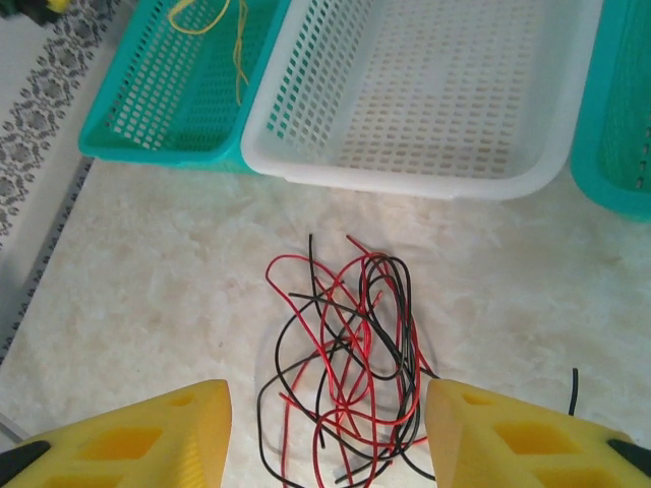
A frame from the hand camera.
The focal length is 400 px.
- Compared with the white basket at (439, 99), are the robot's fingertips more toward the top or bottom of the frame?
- Bottom.
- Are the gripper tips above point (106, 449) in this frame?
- Yes.
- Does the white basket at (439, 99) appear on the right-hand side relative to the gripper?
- Yes.
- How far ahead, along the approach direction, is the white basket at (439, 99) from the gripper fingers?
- 0.362m.
